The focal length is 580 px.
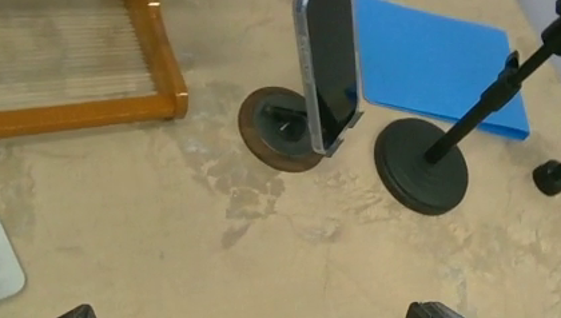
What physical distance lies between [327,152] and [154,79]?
170 mm

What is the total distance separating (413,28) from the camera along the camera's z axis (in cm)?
72.1

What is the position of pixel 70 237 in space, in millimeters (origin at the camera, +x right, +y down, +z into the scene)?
(-159, 60, 433)

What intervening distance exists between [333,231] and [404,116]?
18.4cm

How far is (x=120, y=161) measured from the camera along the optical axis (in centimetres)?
48.2

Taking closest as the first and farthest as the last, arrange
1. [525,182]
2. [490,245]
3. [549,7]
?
[490,245]
[525,182]
[549,7]

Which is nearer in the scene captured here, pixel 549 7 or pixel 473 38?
pixel 473 38

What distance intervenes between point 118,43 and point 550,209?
0.518m

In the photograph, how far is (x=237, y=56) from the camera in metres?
0.591

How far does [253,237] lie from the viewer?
0.496 meters

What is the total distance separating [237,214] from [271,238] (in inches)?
1.46

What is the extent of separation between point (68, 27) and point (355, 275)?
339 millimetres

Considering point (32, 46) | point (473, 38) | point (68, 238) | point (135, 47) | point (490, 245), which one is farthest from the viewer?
point (473, 38)

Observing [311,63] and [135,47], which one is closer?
[311,63]

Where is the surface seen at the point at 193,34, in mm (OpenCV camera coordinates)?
(-86, -121, 582)

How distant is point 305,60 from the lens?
1.443 feet

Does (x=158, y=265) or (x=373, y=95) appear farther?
(x=373, y=95)

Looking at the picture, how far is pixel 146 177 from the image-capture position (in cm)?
48.4

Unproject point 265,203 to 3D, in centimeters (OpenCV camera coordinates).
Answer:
(-1.4, 4.1, 51.8)

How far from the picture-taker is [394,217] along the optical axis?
0.572m

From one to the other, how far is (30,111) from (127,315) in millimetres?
175

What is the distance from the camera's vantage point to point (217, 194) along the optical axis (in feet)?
1.651

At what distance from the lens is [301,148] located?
553 millimetres
